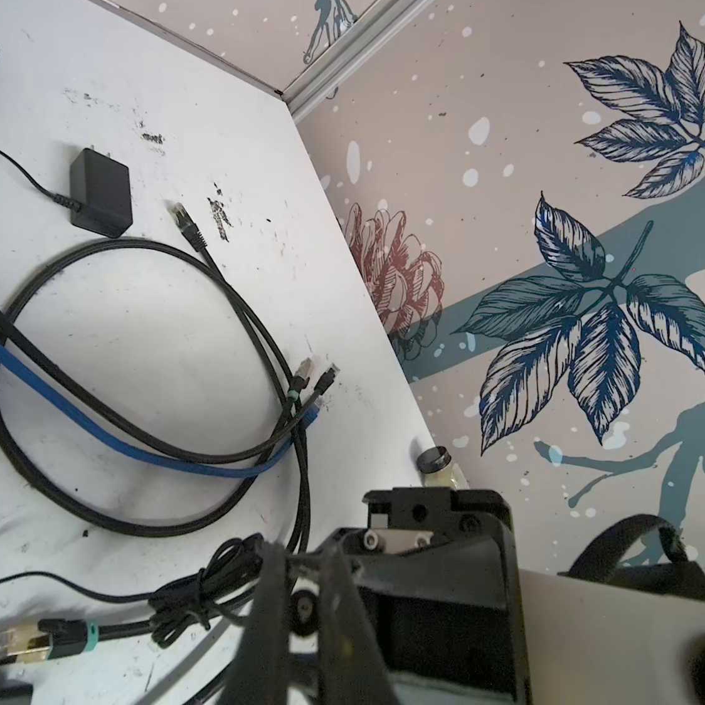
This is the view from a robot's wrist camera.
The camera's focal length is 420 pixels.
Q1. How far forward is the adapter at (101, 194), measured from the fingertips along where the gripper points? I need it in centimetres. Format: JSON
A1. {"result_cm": 24.4}

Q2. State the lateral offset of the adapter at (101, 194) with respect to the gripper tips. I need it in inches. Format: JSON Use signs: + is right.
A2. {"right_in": -5.4}

